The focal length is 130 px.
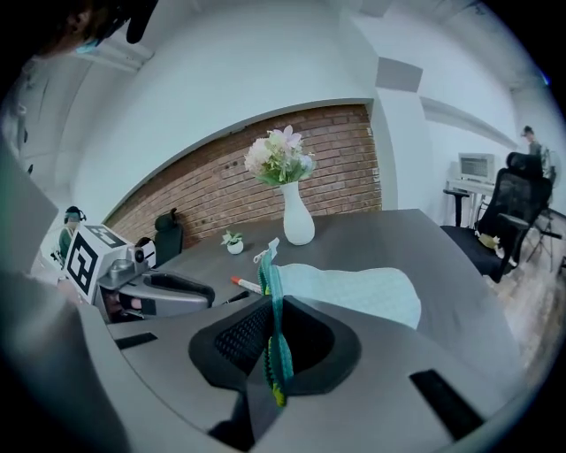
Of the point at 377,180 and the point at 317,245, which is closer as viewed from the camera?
the point at 317,245

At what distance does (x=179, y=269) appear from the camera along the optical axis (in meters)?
0.502

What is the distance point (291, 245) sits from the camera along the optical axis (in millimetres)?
454

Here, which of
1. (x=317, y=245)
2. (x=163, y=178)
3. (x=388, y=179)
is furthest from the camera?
(x=163, y=178)

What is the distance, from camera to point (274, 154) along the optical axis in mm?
286

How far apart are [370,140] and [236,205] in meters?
1.149

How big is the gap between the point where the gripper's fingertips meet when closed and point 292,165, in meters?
0.320

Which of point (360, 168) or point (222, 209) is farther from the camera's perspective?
point (222, 209)

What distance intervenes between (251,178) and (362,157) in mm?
834

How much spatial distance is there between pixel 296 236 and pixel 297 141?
0.279 meters

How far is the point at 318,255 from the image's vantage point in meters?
0.358

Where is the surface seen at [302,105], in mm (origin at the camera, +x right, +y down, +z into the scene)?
(145, -779, 655)

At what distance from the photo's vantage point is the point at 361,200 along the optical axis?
93.1 cm

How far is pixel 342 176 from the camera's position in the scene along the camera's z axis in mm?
885

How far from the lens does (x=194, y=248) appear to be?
0.730 meters

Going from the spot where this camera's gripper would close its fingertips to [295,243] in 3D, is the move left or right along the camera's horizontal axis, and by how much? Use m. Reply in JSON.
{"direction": "right", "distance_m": 0.060}

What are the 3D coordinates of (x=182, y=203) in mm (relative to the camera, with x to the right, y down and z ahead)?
(-869, -239, 1031)

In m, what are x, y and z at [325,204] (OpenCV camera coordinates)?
(0.339, -0.187, 0.967)

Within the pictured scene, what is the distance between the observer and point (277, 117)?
0.771 metres

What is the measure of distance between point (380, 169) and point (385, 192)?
17.7 cm

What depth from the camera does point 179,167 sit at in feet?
3.014

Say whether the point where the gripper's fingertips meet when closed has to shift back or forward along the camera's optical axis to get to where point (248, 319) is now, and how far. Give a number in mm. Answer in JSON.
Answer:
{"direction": "back", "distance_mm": 34}

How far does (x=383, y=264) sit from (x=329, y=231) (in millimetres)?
239

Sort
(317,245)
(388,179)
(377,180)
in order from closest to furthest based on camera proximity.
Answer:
(317,245), (388,179), (377,180)

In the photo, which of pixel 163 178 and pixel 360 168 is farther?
pixel 163 178

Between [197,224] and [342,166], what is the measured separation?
128.0 centimetres

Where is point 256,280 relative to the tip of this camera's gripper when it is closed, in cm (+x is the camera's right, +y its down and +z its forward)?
(-5.2, 7.7, 22.4)
